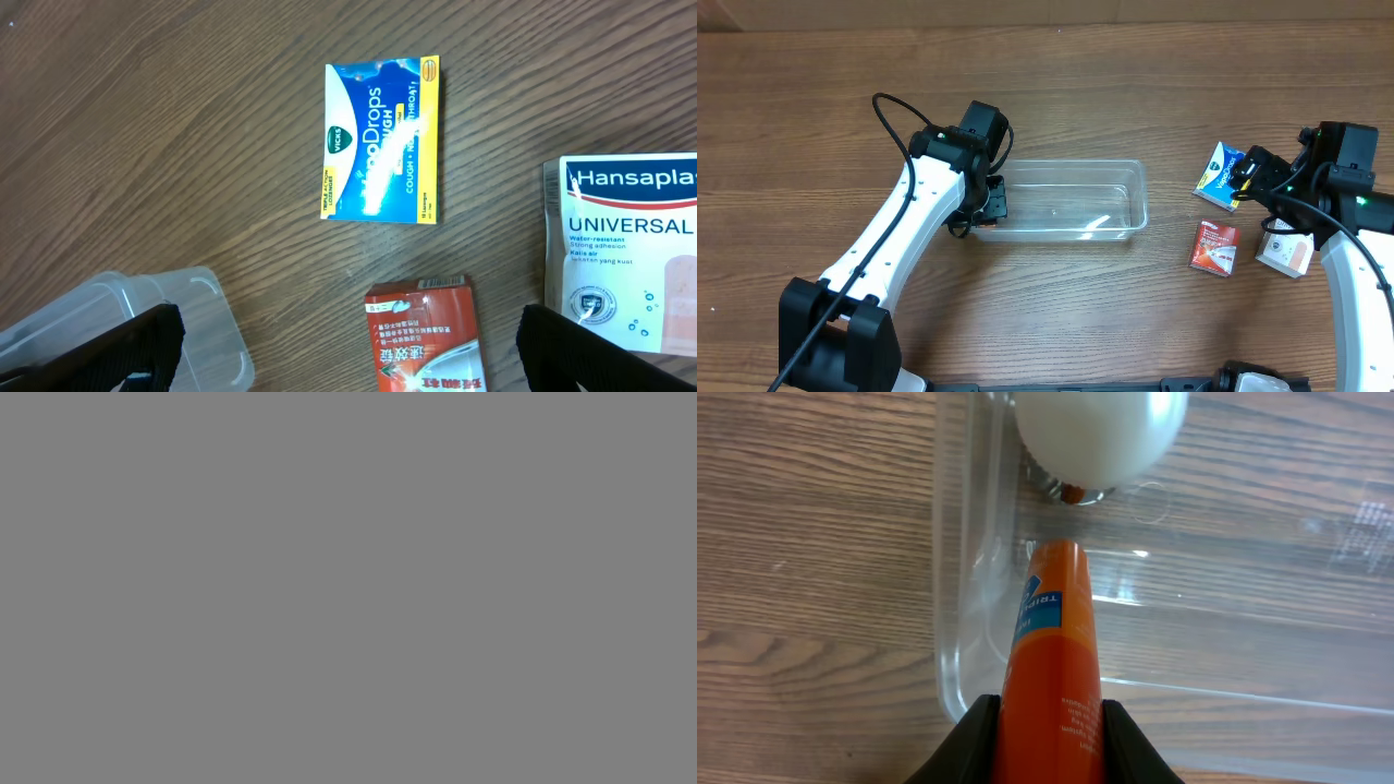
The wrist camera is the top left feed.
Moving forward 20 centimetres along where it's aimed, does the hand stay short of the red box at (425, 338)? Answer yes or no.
No.
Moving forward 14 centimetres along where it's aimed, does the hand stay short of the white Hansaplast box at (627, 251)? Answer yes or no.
No.
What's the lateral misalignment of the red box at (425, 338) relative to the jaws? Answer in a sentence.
The lateral move that lines the hand up with the red box at (425, 338) is 51 millimetres to the right.
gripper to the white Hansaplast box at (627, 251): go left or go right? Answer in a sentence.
To grasp the white Hansaplast box at (627, 251), the jaws have to slide right.
